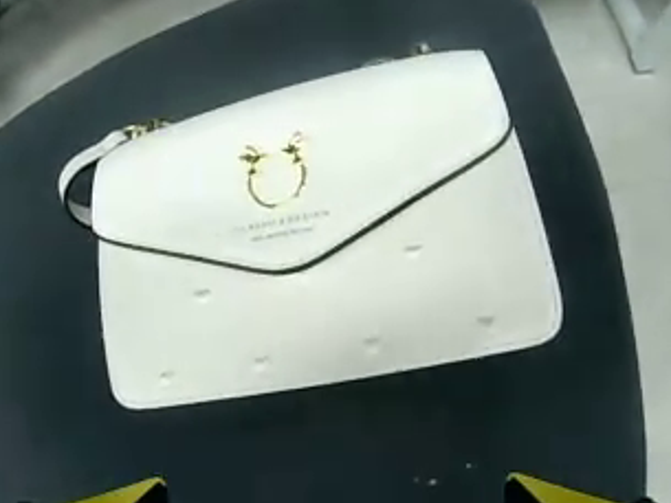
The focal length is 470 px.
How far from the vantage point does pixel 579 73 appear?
92.6 cm

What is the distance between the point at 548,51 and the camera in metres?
0.226

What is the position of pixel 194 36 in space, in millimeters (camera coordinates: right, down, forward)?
(-90, -144, 273)

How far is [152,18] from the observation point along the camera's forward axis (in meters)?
1.172

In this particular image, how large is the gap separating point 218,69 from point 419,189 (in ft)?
0.545

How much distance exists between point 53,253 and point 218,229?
0.595ft

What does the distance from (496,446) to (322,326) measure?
12.1cm

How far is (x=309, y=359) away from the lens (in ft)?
0.573

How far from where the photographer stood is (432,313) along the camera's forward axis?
0.555 feet

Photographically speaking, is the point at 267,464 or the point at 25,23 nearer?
the point at 267,464

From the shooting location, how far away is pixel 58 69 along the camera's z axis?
1.247m

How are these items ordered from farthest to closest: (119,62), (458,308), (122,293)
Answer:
(119,62), (122,293), (458,308)

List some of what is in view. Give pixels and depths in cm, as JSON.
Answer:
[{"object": "bag", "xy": [320, 242], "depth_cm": 17.4}, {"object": "gold clasp", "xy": [278, 170], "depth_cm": 18.2}]

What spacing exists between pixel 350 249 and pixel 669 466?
112.1cm

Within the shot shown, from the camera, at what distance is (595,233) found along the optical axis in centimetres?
21.4

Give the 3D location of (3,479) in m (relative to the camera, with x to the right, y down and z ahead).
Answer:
(-0.289, 0.186, 0.289)

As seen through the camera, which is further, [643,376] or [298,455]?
[643,376]

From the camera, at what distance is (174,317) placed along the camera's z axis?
0.184 metres
